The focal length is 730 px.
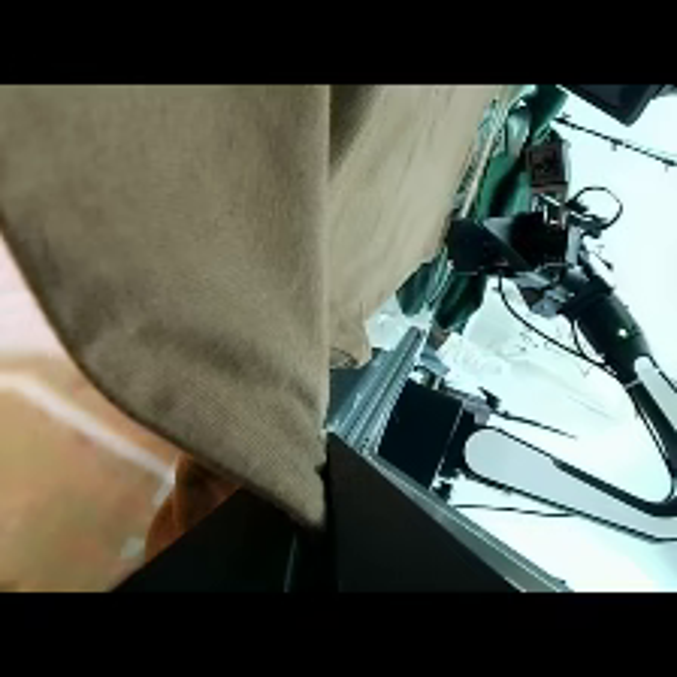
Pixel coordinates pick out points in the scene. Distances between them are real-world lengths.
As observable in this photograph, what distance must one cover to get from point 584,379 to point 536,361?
0.16 meters

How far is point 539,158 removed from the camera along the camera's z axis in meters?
0.90

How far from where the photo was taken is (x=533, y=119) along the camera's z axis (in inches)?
37.52

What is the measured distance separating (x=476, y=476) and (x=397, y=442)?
0.09 m

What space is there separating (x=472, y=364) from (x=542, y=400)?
9.54 inches

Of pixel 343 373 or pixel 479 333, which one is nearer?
pixel 343 373

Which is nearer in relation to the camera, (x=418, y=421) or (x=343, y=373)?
(x=343, y=373)

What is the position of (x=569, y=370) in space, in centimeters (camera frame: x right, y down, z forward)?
(80.7, 6.4, 230.2)

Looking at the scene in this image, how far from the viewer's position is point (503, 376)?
7.523ft

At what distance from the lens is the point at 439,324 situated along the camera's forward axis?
105.2 centimetres

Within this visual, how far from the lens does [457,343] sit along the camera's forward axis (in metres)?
2.34

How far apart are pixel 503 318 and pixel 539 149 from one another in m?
1.50

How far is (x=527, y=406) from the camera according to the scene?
227.4 cm

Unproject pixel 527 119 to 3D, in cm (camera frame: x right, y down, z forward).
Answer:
(27.2, -29.7, 93.1)

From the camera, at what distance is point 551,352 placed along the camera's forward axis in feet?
7.60

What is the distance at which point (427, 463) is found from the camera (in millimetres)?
796

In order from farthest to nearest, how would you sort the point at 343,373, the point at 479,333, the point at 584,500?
the point at 479,333
the point at 584,500
the point at 343,373

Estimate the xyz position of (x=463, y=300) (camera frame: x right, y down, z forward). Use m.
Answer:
(0.210, -0.070, 1.029)

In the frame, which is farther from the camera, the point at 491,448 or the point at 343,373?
the point at 491,448

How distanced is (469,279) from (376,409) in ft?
1.28

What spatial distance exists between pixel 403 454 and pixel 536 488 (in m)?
0.14

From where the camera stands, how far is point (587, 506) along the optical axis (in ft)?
2.56

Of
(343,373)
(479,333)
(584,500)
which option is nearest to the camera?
(343,373)
